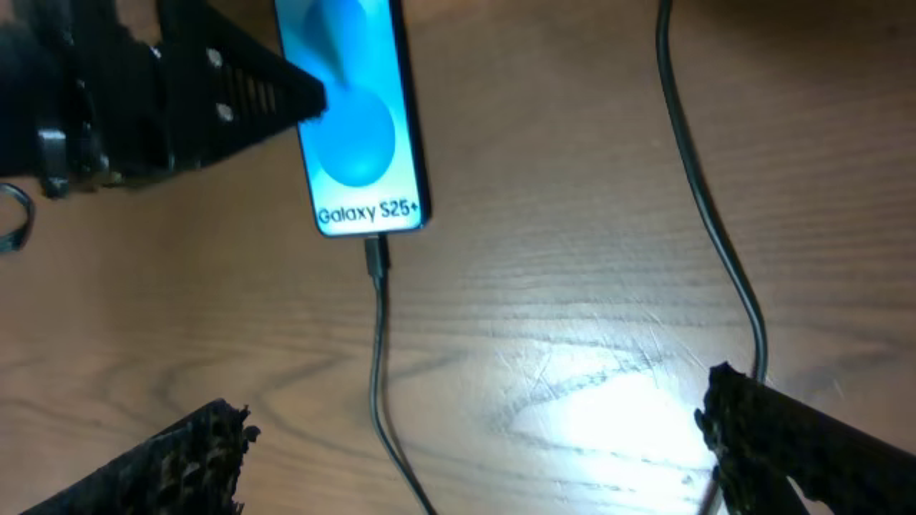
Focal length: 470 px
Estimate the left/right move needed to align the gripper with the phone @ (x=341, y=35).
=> Close to 60 mm to the left.
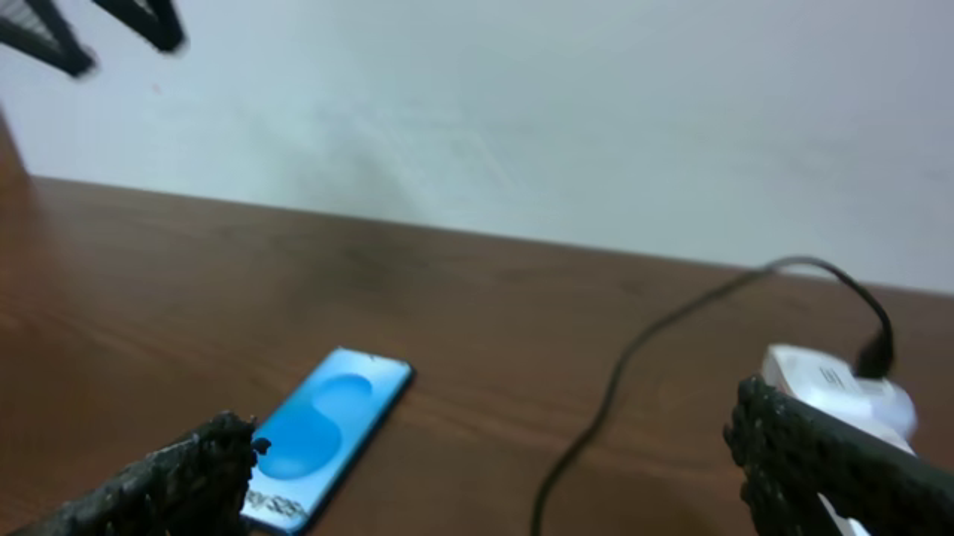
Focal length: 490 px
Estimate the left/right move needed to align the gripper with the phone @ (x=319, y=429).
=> Close to 106 mm to the left.
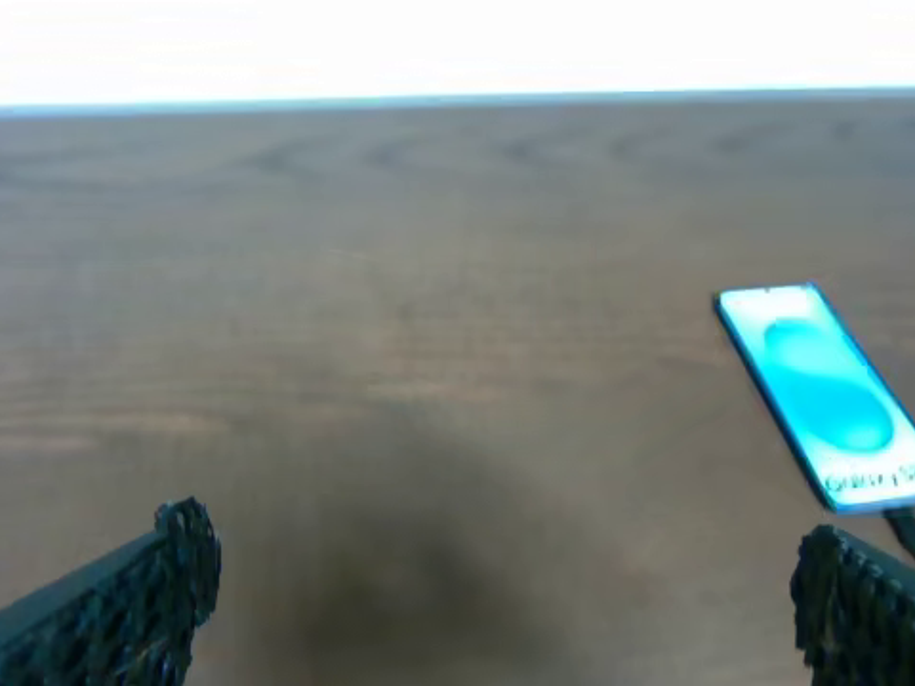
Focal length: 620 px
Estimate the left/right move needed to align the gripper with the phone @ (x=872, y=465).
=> Close to 194 mm to the right.
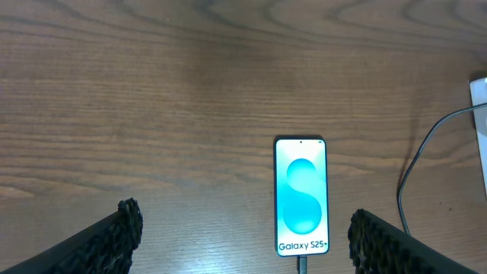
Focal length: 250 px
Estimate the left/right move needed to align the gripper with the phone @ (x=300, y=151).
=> Close to 76 mm to the right.
